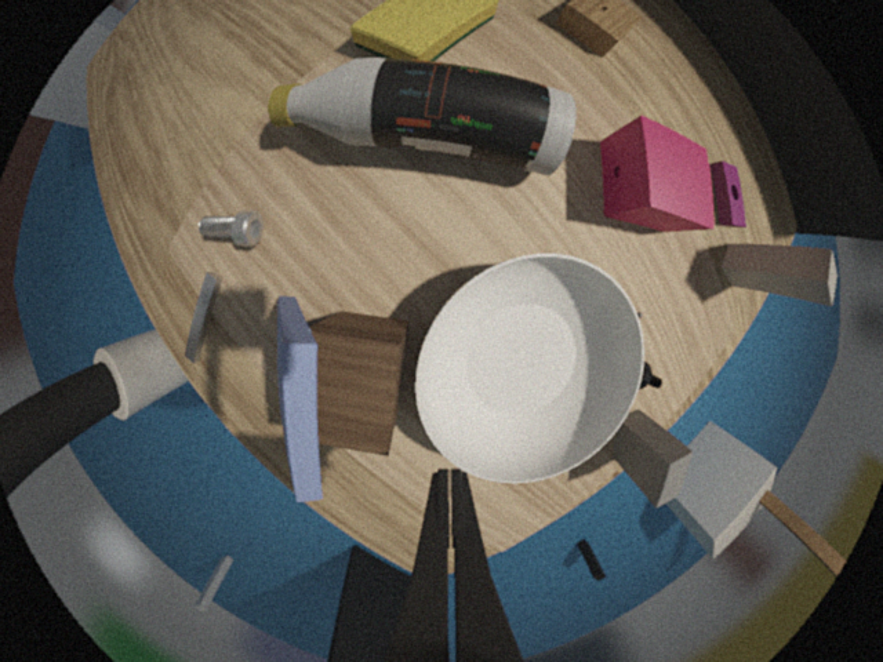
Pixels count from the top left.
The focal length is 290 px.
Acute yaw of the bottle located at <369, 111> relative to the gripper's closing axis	10 degrees
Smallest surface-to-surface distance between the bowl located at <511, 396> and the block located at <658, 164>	50 mm
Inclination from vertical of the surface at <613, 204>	0 degrees
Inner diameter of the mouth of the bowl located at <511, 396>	142 mm
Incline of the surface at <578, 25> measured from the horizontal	90 degrees
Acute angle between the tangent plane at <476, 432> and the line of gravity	51 degrees
